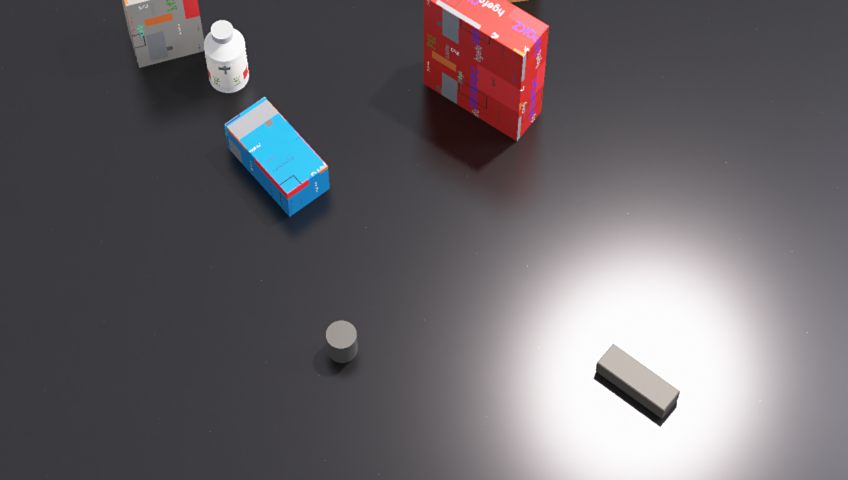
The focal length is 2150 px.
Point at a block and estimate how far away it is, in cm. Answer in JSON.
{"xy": [637, 380], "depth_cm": 277.3}
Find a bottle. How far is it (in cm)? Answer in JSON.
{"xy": [226, 58], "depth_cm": 293.1}
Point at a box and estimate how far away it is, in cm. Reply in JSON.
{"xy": [486, 60], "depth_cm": 284.6}
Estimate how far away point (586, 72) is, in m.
3.021
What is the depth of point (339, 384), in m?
2.801
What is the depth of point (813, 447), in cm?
276.0
